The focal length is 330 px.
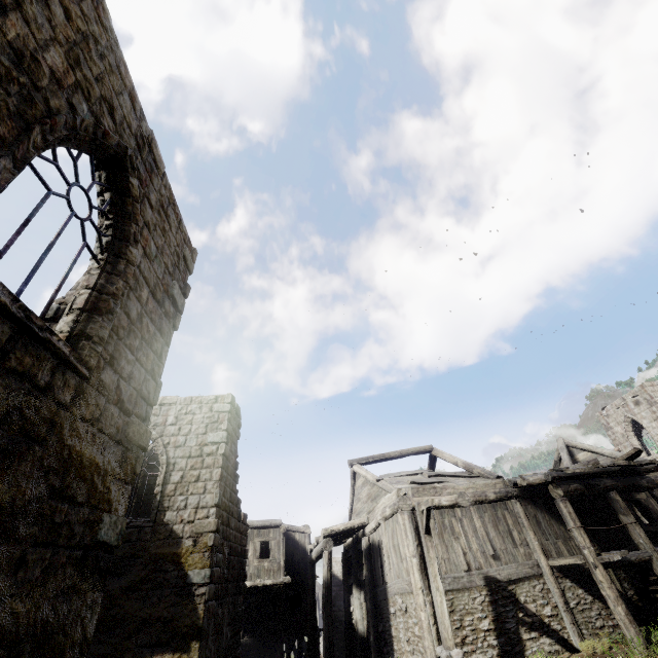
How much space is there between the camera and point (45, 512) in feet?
11.0

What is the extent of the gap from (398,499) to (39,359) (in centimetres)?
1272

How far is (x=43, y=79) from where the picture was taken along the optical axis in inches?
136

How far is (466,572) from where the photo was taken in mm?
11461

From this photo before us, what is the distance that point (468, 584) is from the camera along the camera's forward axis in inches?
440

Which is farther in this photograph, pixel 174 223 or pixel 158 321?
pixel 174 223

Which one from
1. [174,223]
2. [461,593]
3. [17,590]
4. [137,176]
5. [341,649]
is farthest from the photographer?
[341,649]

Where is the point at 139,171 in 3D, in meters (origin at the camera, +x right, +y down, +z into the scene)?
(-3.14, -2.61, 5.45)

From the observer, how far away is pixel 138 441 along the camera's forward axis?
201 inches

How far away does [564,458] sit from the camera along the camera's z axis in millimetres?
19250

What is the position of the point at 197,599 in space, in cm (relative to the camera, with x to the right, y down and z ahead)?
(-382, 790, 959)

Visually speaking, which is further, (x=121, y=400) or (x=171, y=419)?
(x=171, y=419)

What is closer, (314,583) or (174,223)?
(174,223)

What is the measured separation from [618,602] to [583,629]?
2319 millimetres

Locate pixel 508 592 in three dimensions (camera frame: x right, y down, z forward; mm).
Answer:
(6152, 9043, 11281)

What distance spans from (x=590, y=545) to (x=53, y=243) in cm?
1570

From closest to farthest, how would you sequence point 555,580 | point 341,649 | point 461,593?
point 461,593 < point 555,580 < point 341,649

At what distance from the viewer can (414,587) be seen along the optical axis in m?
10.8

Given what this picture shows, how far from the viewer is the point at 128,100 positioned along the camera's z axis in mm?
5145

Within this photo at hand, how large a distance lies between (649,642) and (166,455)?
16267mm

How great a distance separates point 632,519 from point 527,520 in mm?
3268

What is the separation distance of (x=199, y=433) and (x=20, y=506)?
9941 mm

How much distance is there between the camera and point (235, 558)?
13.2 m
